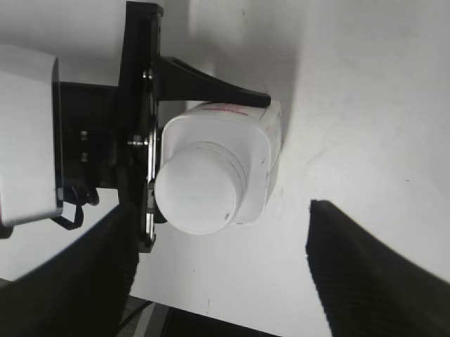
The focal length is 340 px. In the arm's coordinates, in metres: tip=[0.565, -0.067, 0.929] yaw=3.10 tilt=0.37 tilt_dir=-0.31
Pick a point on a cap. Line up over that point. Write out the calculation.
Cap: at (199, 187)
Spot straight below the gripper: (262, 169)
Gap right in the picture ≈ -0.022 m
Gap up in the picture ≈ -0.001 m
Picture right, in the arm's axes = (cos(yaw), sin(yaw)) = (cos(3.10), sin(3.10)) = (-0.999, 0.042)
Picture up, in the arm's axes = (-sin(yaw), cos(yaw)) = (-0.042, -0.999)
Move = gap right * picture right + gap up * picture up = -0.022 * (-0.999, 0.042) + (-0.001) * (-0.042, -0.999) = (0.022, 0.000) m
Target = tip + move = (0.565, -0.067) + (0.022, 0.000) = (0.587, -0.067) m
Distance to move = sqrt(0.022^2 + 0.000^2) = 0.022 m
Lined up to begin with (within 0.02 m)? 0.022 >= 0.02, so no
